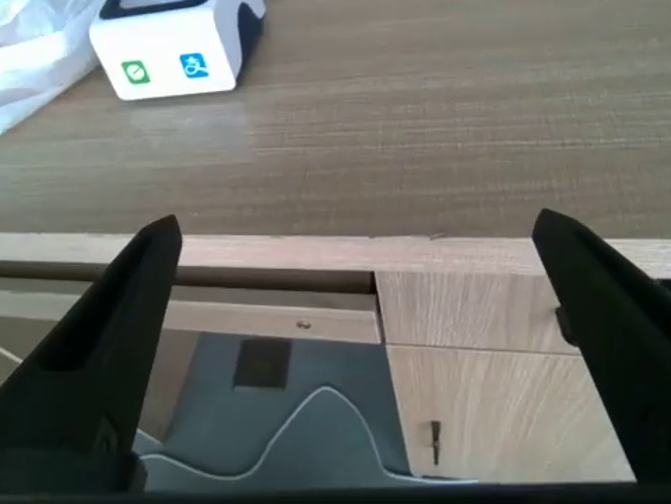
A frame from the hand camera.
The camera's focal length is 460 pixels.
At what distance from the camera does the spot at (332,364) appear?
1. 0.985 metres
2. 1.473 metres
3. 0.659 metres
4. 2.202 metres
1
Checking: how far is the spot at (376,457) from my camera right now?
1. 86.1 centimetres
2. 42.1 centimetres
1
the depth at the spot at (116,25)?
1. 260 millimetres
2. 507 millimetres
1
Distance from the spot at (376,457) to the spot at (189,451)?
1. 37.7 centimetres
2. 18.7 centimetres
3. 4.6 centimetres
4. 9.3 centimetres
1
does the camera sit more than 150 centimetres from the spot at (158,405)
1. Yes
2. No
2
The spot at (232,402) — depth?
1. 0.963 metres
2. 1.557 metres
1
